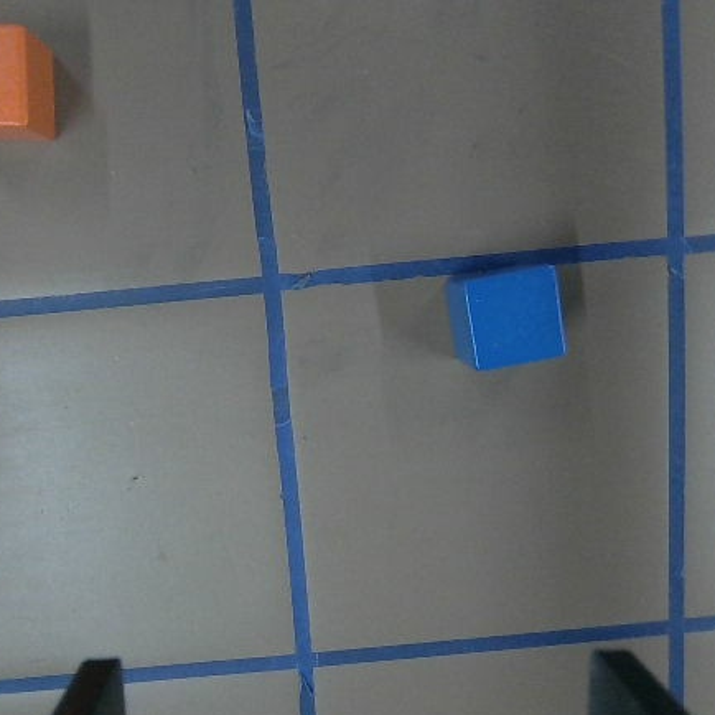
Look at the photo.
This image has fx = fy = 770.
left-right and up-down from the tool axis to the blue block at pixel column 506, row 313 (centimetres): right 9.9 and up 7.3
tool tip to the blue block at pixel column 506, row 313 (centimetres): 28.1
